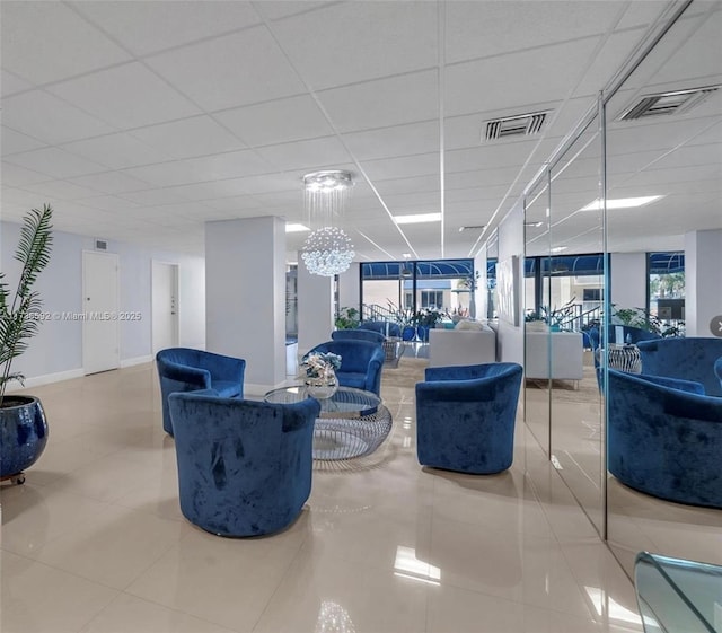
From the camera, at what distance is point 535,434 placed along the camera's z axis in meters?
3.89

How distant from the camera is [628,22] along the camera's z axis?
5.43ft

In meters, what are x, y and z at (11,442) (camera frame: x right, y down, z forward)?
(-2.53, 0.92, 2.63)

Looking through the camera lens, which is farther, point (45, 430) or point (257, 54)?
point (45, 430)

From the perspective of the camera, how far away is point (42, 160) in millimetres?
3203

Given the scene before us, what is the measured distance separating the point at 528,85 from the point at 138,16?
2027 millimetres

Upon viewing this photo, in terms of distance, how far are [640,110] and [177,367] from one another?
4.16 m

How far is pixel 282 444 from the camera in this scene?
2080mm

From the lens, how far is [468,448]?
114 inches

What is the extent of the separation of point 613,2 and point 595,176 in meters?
1.22

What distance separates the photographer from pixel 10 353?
9.07 ft

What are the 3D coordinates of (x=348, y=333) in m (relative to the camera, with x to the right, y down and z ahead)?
(-0.23, 0.29, 6.32)

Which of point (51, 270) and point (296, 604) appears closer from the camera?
point (296, 604)

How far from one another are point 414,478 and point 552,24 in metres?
2.93

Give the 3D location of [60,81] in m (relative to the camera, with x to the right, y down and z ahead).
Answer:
(-1.72, -1.34, 2.08)

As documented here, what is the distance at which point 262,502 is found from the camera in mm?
2096

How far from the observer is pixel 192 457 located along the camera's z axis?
2.15 metres

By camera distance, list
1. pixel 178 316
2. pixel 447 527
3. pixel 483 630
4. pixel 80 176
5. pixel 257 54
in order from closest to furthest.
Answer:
pixel 483 630 < pixel 257 54 < pixel 447 527 < pixel 80 176 < pixel 178 316

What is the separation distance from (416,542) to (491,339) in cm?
437

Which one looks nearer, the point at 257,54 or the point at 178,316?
the point at 257,54

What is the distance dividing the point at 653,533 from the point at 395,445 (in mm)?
2001

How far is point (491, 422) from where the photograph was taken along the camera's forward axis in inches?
112

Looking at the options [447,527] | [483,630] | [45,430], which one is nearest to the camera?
[483,630]
